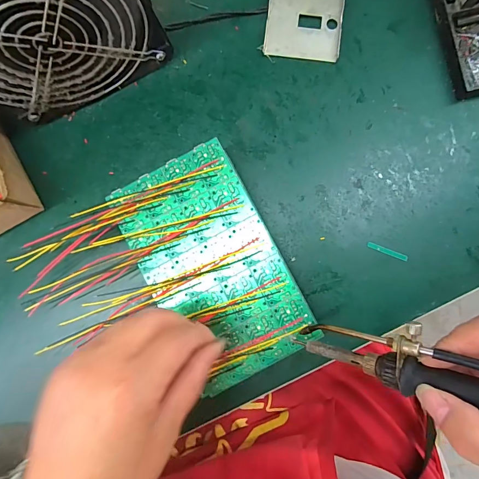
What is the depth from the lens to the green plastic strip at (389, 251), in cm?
28.3
